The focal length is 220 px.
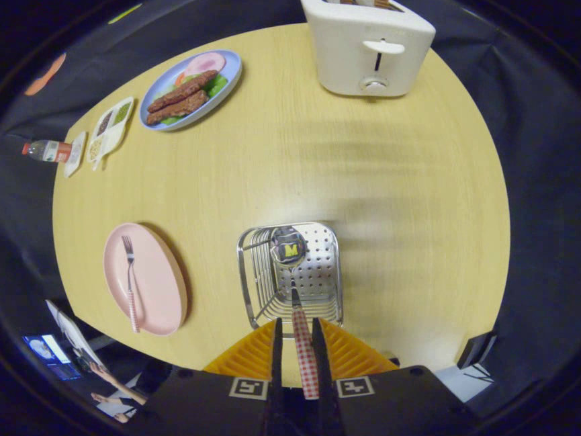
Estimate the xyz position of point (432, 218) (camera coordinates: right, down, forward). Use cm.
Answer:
(17.9, -0.1, 23.1)

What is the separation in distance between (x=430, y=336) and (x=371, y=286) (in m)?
0.154

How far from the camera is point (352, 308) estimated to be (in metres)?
0.248

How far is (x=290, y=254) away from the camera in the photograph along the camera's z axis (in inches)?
8.55

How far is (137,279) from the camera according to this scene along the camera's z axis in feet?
0.977

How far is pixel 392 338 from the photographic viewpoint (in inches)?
9.29

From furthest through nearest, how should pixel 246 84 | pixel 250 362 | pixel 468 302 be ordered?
pixel 246 84
pixel 468 302
pixel 250 362

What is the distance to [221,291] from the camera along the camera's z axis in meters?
0.279

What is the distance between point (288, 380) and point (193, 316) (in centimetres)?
20.2

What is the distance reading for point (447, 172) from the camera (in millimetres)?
226

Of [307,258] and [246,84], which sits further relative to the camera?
[246,84]

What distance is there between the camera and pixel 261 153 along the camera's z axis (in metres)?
0.269

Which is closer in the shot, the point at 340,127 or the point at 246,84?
the point at 340,127

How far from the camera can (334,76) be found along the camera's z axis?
20.2cm

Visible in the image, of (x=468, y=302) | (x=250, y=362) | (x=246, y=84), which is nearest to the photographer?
(x=250, y=362)

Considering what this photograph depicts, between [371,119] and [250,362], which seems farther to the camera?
[371,119]

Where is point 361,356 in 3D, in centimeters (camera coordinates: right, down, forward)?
(3.3, 7.6, 7.9)

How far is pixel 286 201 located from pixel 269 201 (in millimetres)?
22

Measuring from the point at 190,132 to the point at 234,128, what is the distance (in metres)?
0.078

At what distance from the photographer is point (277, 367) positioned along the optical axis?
0.247 feet

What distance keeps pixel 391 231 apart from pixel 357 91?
21.2 cm

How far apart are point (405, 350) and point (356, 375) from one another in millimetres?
268

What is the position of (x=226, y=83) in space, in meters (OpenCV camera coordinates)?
(-0.105, -0.247, 0.268)
